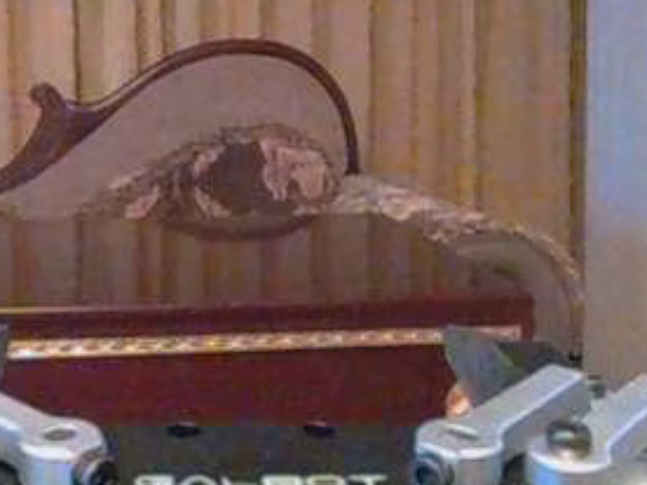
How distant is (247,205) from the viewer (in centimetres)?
209.4

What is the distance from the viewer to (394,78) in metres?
3.02

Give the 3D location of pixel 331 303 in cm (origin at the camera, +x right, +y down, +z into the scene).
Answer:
(0.4, 5.1, 80.5)

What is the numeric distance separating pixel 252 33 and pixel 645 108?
1.17 m

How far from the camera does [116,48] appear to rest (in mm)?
2753

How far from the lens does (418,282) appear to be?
2.853 ft

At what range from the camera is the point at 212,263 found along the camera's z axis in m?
0.94

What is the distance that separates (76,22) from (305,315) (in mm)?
2179

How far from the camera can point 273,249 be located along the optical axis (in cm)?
100.8

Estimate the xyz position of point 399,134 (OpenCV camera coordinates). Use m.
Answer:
(0.242, -0.358, 3.056)

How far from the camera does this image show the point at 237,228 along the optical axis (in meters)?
1.12

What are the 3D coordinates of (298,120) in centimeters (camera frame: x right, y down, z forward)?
(-6.6, -31.3, 234.8)

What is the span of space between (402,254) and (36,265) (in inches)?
15.04

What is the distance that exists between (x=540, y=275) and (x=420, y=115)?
148.6 centimetres

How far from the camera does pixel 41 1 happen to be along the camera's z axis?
2.66 m

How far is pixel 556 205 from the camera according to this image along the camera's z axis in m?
3.21
